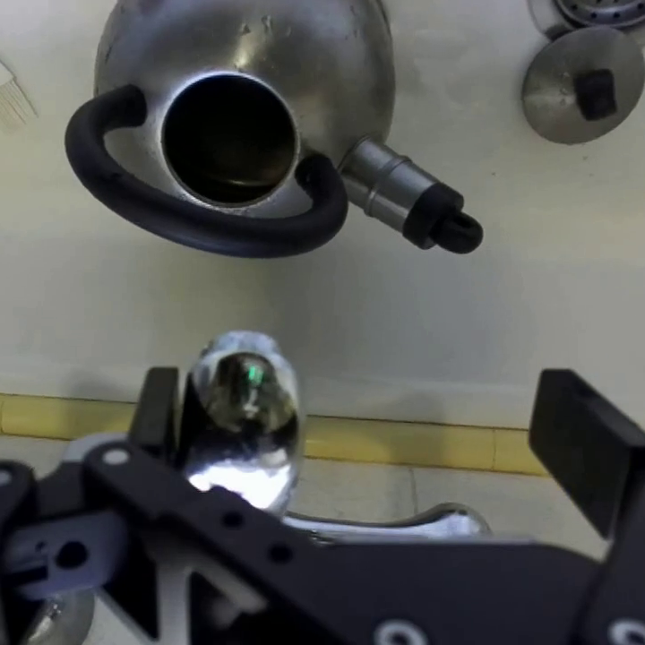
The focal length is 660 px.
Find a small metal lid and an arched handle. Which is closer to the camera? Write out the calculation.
Small metal lid: pixel (583, 83), depth ≈ 41.2 cm
Arched handle: pixel (197, 227), depth ≈ 27.4 cm
Depths: 27.4 < 41.2
Closer to the camera: arched handle
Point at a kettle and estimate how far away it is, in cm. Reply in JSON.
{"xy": [225, 146], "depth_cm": 37.7}
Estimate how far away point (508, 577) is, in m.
0.089
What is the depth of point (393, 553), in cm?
9.4
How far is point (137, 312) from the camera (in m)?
0.479
